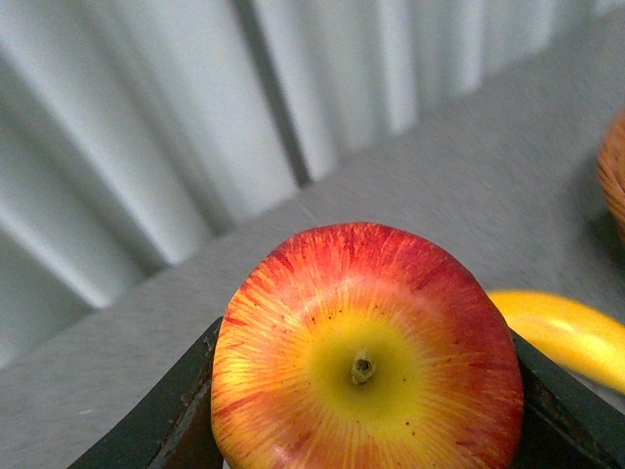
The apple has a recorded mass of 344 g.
Prompt: If you stretched a string from the point at (x=270, y=99) straight to the apple @ (x=366, y=353), how long would it be, in cm?
Response: Straight line: 34 centimeters.

Prompt: What's the camera depth reading for the point at (x=384, y=222), in cm?
Response: Around 34 centimeters.

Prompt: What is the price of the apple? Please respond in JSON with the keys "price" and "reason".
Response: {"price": null, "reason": "The price cannot be determined from the photo."}

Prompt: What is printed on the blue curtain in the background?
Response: The pale folds of the curtain-like background are whitish grey rather than blue, and no print is visible on them.

Prompt: Which is nearer in depth, the apple @ (x=366, y=353) or the point at (x=519, y=21)?
Response: The apple @ (x=366, y=353) is in front.

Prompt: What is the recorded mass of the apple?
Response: 344 g

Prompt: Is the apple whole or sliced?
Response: It is whole.

